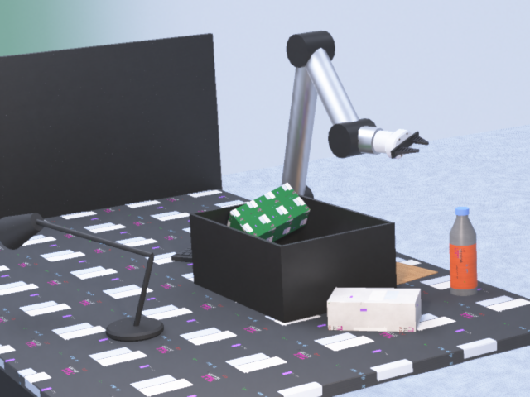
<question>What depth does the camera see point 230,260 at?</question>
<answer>approximately 3.17 meters</answer>
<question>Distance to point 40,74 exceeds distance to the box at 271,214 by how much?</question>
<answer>approximately 0.73 meters</answer>
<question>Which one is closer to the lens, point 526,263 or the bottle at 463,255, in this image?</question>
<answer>the bottle at 463,255</answer>
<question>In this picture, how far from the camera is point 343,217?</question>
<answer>approximately 3.28 meters</answer>
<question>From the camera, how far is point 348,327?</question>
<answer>approximately 2.94 meters</answer>
